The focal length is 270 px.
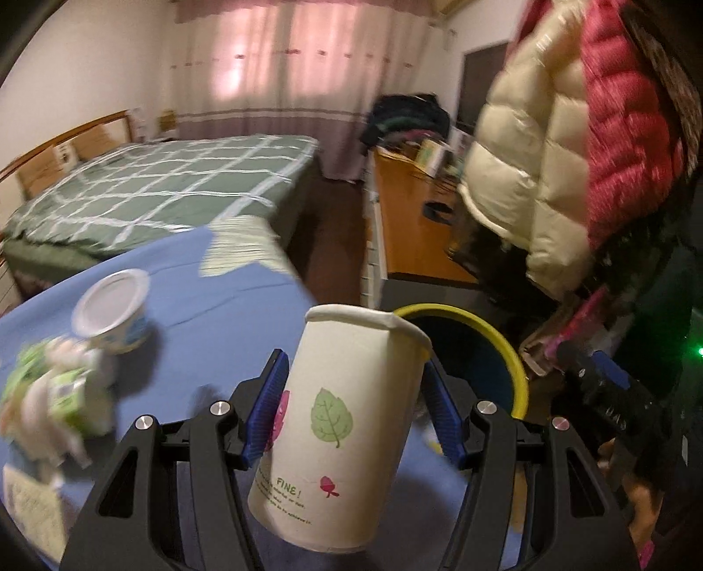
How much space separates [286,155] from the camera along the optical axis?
143.9cm

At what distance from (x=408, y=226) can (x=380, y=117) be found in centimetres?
175.6

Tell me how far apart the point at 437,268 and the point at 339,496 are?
709 mm

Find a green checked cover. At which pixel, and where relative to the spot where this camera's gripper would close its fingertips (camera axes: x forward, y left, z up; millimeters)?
(167,185), offset (898, 881, 547)

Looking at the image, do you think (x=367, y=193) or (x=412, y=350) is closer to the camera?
(x=412, y=350)

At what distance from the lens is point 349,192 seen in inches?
109.77

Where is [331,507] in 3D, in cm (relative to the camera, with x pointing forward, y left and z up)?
(6.3, 0.5, -6.7)

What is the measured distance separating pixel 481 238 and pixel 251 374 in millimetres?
660

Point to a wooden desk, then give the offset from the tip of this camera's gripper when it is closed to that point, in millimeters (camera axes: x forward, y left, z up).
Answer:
[409, 229], offset (744, -203, 239)

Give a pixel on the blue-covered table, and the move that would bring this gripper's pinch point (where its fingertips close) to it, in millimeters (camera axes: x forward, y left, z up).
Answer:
[229, 308], offset (150, 133, 15)

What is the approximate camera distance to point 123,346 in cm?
19.5

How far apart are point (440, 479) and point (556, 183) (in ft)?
1.26

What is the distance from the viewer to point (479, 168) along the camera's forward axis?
0.42 metres

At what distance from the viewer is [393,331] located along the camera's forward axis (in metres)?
0.09

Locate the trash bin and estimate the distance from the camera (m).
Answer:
(505,347), 0.356 m

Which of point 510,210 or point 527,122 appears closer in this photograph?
point 527,122

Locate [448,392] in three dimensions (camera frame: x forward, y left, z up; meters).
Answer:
(0.084, -0.034, -0.035)

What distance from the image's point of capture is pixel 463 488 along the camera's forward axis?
0.17 metres

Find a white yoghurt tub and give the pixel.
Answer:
(115, 312)

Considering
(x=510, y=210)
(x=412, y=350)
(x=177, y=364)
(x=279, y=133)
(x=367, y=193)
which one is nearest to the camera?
(x=412, y=350)

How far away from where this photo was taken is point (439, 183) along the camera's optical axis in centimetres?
138.6

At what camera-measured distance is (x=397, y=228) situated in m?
0.87

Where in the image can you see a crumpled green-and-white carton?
(57,395)
